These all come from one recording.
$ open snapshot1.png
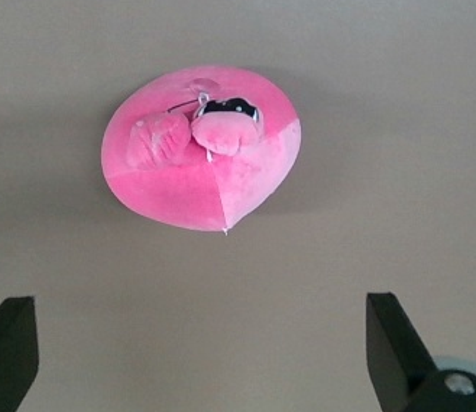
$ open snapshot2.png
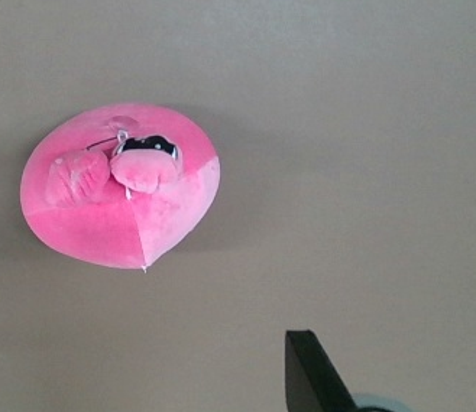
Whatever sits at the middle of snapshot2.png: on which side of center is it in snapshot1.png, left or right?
right
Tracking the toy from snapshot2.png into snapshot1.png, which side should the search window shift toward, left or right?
right
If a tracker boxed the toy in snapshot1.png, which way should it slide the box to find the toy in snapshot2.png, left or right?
left
